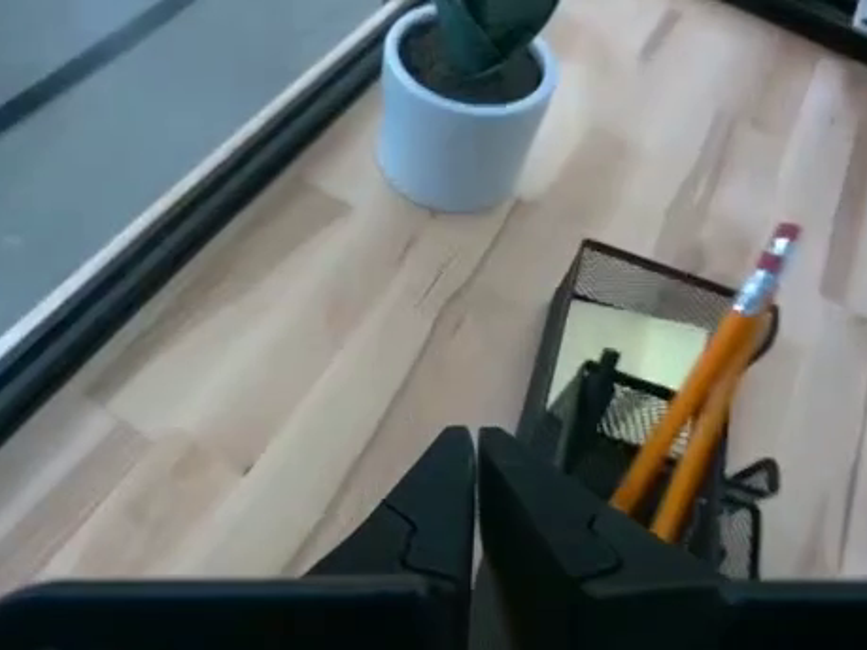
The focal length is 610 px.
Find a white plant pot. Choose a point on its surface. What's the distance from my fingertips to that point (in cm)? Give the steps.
Where the fingertips would meet: at (477, 454), depth ≈ 11.0 cm
White plant pot: at (456, 144), depth ≈ 32.4 cm
Forward = object depth - fingertip depth = 32.4 - 11.0 = 21.4 cm
Right of the fingertips ≈ 0.9 cm
Down from the fingertips ≈ -12.6 cm
Distance = √(forward² + right² + down²) = √(21.4² + 0.9² + (-12.6)²) = 24.9 cm
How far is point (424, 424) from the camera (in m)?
0.298
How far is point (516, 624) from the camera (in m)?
0.080
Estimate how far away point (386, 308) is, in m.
0.328
